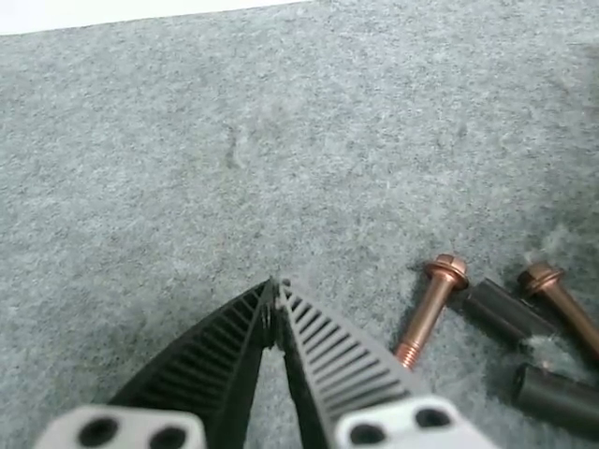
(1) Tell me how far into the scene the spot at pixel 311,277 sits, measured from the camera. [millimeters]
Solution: 211 millimeters
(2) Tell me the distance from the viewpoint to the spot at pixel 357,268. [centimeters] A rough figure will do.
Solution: 21 centimeters
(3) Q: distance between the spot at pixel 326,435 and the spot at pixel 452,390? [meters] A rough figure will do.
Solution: 0.12 meters
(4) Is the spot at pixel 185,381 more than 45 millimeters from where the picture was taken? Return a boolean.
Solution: True
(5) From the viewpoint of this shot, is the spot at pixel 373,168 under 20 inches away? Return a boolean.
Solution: True
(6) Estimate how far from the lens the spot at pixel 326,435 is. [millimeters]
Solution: 74 millimeters
